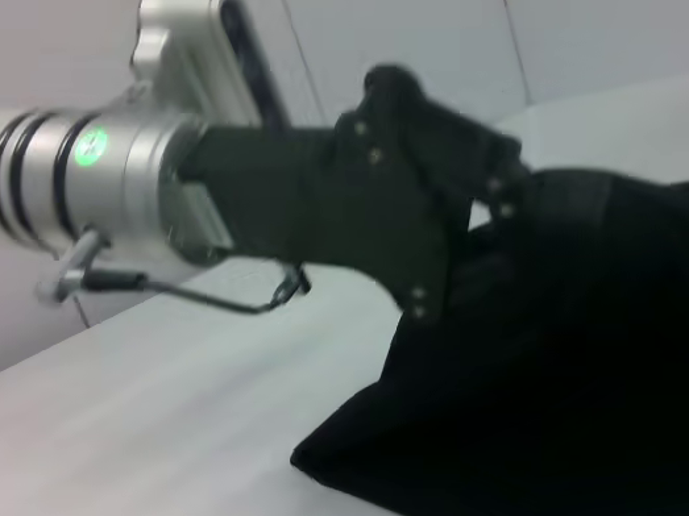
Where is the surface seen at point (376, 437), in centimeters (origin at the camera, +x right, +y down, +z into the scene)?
(1.5, 8.8, 38.9)

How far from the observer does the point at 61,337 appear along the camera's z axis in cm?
89.3

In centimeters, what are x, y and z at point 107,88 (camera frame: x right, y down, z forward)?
(-26.5, -19.0, 91.5)

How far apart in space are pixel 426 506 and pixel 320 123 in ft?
2.657

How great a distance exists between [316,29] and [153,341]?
536mm

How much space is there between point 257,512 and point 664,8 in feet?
3.165

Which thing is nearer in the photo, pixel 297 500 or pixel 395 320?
pixel 297 500

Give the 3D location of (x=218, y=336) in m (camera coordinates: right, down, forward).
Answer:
(-0.104, 0.065, 0.666)

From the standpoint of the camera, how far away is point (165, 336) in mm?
720

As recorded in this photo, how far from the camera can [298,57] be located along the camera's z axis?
1058 mm

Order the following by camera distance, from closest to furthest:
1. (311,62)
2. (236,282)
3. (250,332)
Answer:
(250,332) < (236,282) < (311,62)

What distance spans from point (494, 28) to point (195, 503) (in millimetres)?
1032

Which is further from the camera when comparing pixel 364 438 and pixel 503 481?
pixel 364 438

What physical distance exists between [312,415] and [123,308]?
1.748ft

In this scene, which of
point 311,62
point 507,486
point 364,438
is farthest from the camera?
point 311,62

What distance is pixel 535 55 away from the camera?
1.261 metres

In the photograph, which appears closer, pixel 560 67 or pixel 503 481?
pixel 503 481

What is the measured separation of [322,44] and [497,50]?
1.092 ft

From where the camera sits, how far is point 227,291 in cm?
80.1

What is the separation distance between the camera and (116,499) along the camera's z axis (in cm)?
43.8

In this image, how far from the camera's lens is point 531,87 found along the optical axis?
1290mm

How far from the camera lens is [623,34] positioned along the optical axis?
1.137 metres

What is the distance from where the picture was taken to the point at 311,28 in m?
1.067
